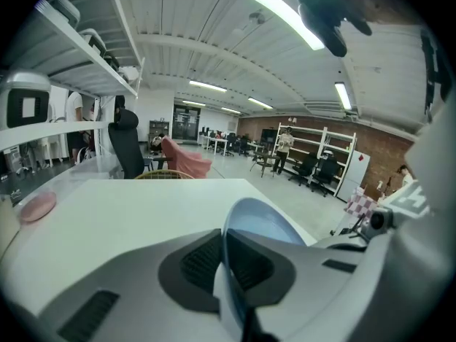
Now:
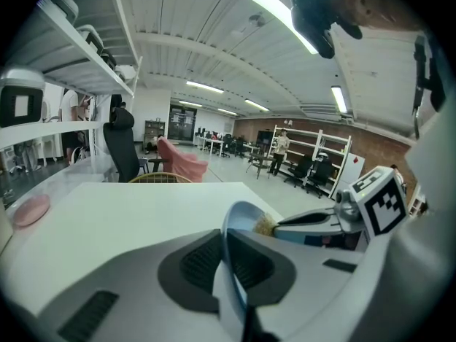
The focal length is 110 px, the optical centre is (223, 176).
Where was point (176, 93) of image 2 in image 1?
[179, 93]
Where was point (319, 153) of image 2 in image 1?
[324, 151]
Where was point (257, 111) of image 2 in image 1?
[260, 110]
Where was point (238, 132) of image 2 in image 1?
[242, 130]
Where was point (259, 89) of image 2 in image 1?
[262, 87]
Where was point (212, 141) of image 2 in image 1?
[216, 140]
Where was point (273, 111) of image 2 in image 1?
[277, 109]
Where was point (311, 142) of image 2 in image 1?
[315, 140]
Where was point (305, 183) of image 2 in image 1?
[310, 181]
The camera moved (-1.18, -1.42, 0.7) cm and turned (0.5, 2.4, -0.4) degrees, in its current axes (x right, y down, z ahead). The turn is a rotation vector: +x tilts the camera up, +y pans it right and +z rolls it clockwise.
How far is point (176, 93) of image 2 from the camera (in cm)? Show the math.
Same point in image 1: (179, 93)
Lens distortion: too large to triangulate
Estimated depth ~ 433.9 cm
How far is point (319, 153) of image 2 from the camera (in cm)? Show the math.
Same point in image 1: (324, 151)
Lens distortion: too large to triangulate
Estimated depth ~ 309.4 cm
